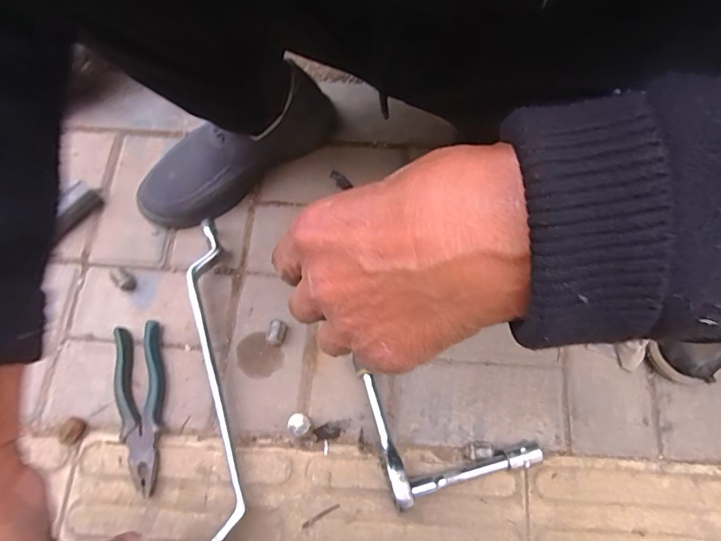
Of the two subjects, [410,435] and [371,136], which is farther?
[371,136]

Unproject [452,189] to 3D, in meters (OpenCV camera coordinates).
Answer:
(0.029, -0.025, 0.147)

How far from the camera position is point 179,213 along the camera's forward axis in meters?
0.580

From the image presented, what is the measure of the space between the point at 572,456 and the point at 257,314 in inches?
15.84

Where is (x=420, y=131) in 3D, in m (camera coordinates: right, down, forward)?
(0.084, -0.189, 0.649)

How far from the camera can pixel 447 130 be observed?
0.638m

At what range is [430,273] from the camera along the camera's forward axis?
0.152 m

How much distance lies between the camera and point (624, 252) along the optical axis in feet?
0.399

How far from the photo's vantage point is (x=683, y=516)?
445 millimetres

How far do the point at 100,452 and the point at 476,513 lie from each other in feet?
1.380

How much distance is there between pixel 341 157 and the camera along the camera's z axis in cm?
64.3

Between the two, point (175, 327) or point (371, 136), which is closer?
point (175, 327)

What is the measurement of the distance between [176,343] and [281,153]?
27.4 centimetres

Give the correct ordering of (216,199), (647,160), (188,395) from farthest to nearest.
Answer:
(216,199), (188,395), (647,160)

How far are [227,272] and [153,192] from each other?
5.00 inches

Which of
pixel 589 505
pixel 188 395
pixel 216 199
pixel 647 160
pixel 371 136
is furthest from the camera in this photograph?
pixel 371 136

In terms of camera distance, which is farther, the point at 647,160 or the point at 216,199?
the point at 216,199

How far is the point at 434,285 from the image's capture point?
153 millimetres

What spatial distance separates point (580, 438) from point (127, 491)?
1.662 feet

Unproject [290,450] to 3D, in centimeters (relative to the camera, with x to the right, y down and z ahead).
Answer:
(-7.8, 20.2, 49.8)

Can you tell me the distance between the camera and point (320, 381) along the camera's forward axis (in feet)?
1.734

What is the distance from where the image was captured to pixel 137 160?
66.4 centimetres

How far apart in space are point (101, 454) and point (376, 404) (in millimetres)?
310
